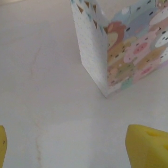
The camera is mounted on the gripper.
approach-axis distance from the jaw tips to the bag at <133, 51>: 198 mm.
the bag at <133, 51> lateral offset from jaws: 106 mm right.
